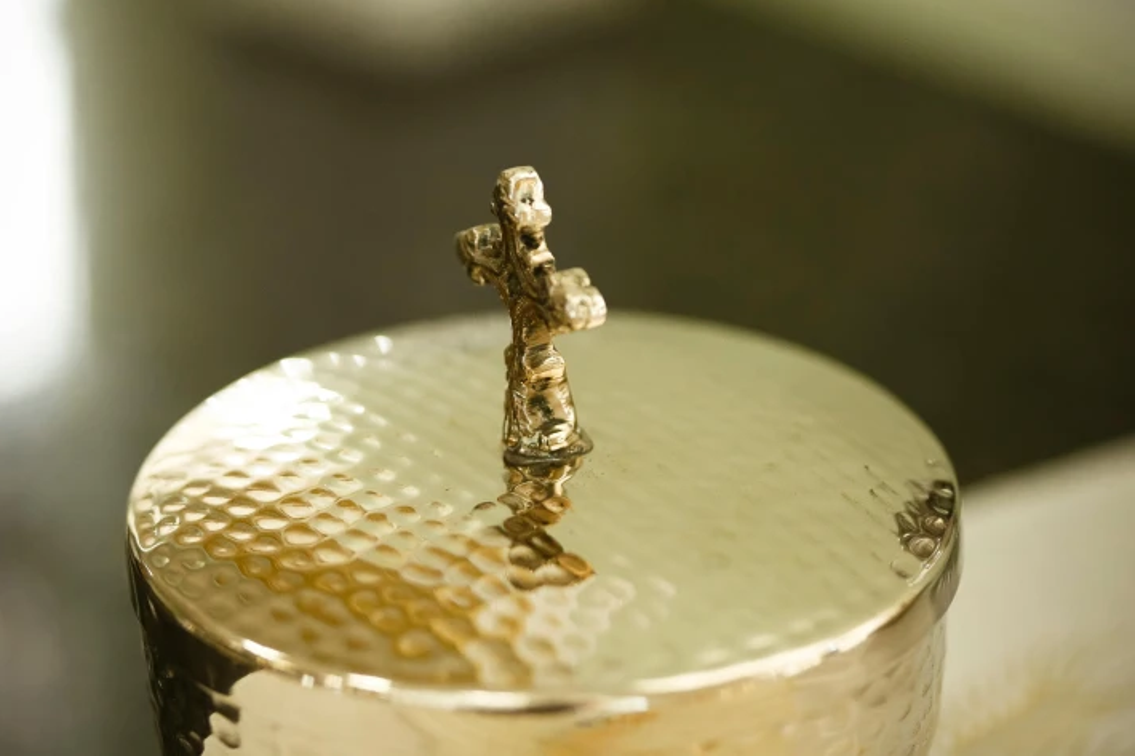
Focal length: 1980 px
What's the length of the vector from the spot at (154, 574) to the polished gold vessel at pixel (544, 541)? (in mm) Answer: Close to 46 millimeters.
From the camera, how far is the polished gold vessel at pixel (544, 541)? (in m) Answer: Looks like 0.233 meters.
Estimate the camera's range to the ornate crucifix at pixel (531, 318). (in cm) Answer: Somewhere near 24.6 centimeters.
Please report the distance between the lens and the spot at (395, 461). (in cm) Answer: 25.2 centimeters.
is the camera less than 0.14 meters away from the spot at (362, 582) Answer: Nope.
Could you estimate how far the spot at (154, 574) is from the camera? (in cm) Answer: Roughly 23.2 centimeters from the viewpoint.
